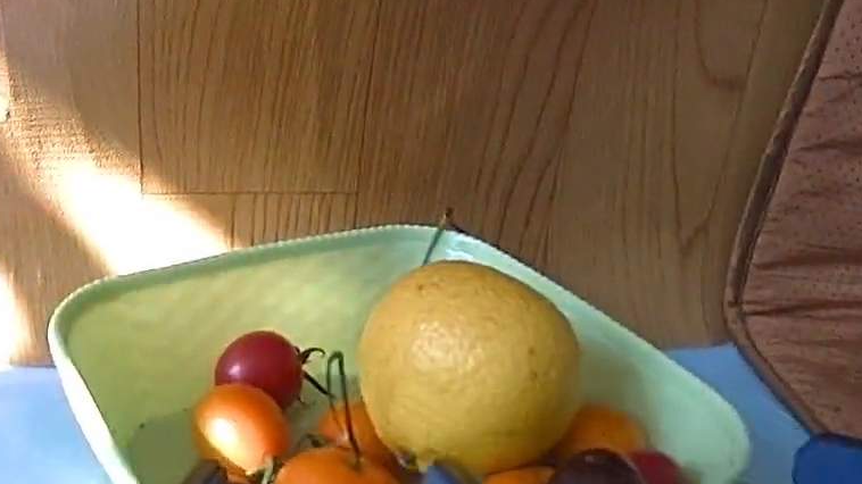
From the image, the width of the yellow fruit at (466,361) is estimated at 6.3 centimetres.
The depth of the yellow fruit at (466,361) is 22.1 centimetres.
